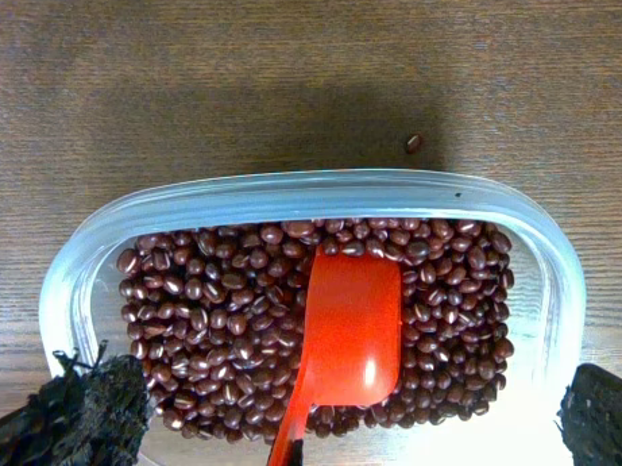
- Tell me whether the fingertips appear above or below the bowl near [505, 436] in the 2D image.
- above
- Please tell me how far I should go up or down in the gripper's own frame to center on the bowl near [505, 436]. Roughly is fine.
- 5 inches down
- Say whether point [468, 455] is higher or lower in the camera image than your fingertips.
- lower
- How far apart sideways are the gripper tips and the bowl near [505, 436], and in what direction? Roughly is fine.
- 3 inches right
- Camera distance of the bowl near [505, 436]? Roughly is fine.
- ~10 inches
